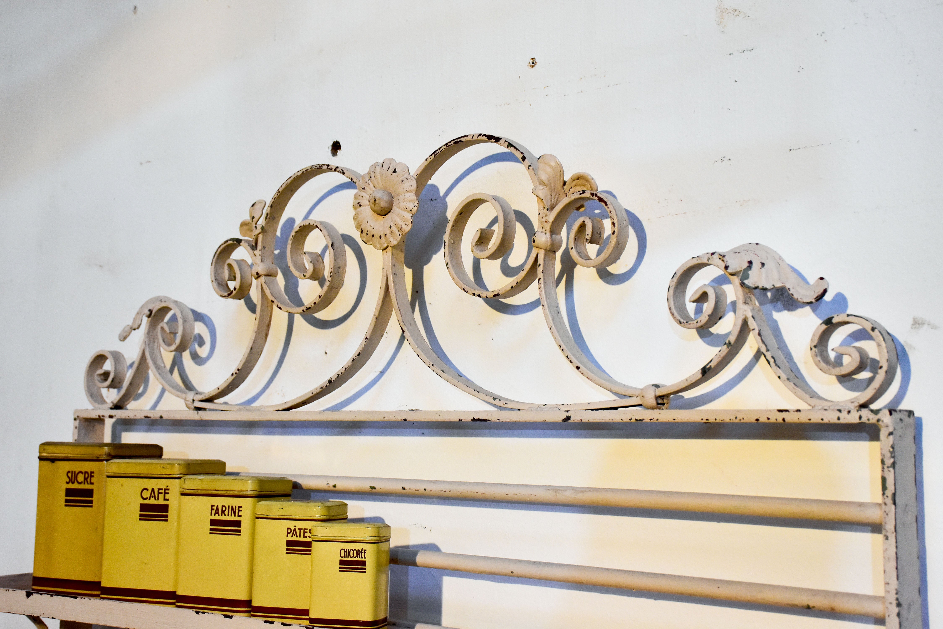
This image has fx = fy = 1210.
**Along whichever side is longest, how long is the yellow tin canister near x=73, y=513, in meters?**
0.18 m

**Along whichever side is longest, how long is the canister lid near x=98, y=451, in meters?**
0.15 m

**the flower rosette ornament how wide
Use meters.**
0.11 m

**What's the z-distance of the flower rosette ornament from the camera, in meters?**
1.44 m

